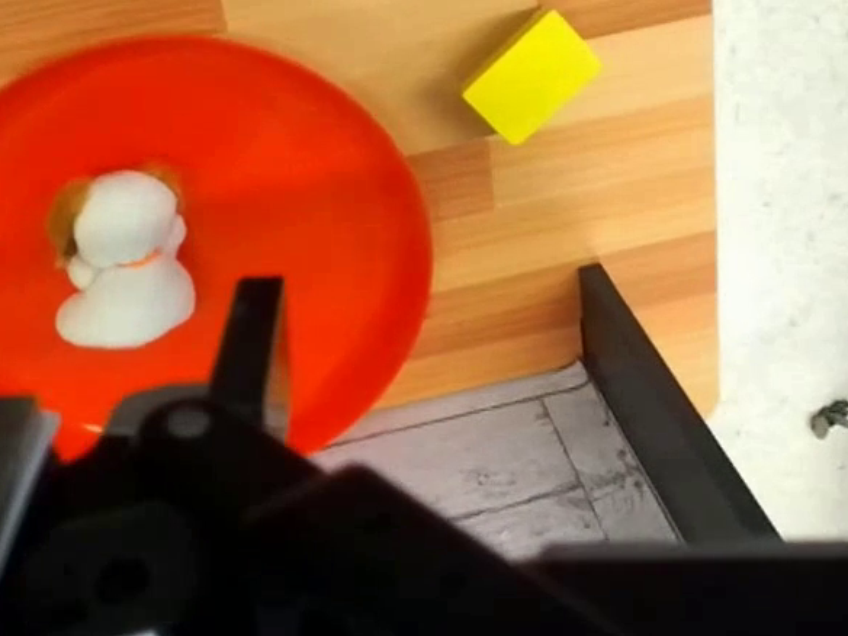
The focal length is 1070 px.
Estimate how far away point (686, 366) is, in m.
0.440
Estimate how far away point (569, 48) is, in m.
0.363
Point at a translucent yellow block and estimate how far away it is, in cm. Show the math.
Position in the image: (546, 63)
Endpoints: (486, 120), (578, 35)
Apparent span = sqrt((578 - 486)^2 + (120 - 35)^2) = 125 px
Physical span: about 4.2 cm
Distance from the camera = focal length * physical span / apparent span = 1070 * 4.2 / 125 = 36.0 cm
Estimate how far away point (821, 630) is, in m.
0.087
